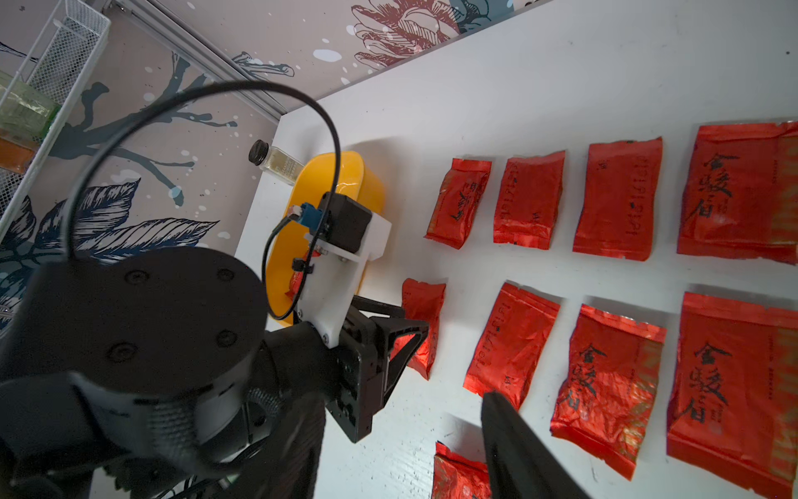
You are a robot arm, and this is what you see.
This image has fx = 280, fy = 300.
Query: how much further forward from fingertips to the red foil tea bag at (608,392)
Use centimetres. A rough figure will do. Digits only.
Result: 8
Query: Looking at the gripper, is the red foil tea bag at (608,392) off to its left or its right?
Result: right
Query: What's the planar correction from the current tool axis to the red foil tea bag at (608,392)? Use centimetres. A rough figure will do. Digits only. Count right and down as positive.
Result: (15, 9)
